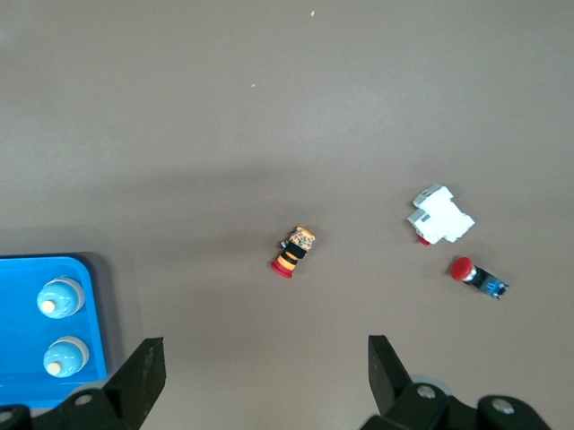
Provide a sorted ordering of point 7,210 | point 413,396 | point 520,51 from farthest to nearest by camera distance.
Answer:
point 7,210 > point 520,51 > point 413,396

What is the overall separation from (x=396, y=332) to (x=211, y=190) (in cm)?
37.8

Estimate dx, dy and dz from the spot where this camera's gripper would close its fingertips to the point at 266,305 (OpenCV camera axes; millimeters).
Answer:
(-25, 86, 401)

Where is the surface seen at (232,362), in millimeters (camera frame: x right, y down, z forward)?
(-96, 248, 587)

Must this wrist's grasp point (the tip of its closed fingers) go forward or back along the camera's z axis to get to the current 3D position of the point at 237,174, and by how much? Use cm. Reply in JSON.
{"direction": "forward", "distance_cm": 36.1}

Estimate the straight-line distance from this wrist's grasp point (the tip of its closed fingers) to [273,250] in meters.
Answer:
0.382

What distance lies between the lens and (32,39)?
1.618ft

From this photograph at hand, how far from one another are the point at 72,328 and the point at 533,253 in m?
0.760

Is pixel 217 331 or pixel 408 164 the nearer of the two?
pixel 408 164

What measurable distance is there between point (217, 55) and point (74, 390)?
599 mm

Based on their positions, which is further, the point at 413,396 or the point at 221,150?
the point at 221,150

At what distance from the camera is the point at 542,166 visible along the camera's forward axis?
1.675ft

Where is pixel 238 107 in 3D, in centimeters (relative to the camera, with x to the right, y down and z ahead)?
(-7.4, -16.0, 50.5)

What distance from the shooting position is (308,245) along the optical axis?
1.692 ft

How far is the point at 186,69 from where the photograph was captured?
1.628ft

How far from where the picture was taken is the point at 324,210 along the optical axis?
0.532 metres

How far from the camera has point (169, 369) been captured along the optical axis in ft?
1.944

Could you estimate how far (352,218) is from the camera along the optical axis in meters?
0.533

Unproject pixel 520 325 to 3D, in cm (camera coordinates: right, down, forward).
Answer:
(37.8, 17.9, 56.1)

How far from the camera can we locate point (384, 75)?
0.491 metres

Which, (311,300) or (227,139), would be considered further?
(311,300)

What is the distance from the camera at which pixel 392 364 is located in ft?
0.398

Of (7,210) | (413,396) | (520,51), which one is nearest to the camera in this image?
(413,396)

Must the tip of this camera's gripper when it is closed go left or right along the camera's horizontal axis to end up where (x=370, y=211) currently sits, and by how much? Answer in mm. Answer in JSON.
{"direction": "right", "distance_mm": 135}

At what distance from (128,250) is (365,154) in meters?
0.399

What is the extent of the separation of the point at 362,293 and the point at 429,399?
468mm

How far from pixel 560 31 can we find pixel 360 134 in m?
0.302
